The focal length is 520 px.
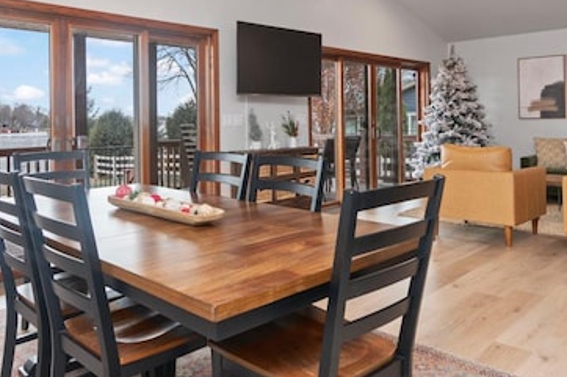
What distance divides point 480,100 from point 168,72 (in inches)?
227

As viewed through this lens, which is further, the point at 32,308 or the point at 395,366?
the point at 32,308

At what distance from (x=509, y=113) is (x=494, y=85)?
51 cm

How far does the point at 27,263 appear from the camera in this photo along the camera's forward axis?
176 centimetres

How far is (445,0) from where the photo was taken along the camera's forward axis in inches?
285

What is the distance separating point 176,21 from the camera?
4.46 meters

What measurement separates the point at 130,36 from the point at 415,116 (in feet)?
17.3

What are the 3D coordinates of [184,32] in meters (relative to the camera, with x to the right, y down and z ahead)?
(-0.92, -1.45, 4.61)

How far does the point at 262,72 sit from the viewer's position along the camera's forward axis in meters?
5.17

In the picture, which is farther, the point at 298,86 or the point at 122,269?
the point at 298,86

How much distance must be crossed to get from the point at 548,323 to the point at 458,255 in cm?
140

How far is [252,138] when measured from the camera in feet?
17.6

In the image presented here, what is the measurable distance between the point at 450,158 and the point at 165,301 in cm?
423

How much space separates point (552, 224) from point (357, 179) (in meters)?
2.40

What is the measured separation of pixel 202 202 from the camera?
2.47 meters

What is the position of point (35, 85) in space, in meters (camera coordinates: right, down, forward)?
(-1.86, -0.77, 3.68)

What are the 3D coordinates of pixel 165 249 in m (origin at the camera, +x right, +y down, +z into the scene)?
(-0.37, 0.19, 1.61)

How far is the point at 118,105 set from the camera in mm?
4257

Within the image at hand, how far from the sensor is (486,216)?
15.8 ft

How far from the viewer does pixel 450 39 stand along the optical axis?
28.0 ft

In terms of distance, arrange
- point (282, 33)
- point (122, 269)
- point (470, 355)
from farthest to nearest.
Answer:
point (282, 33), point (470, 355), point (122, 269)

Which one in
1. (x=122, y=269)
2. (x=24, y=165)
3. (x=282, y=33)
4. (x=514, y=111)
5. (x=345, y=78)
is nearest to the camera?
(x=122, y=269)

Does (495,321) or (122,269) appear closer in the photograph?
(122,269)
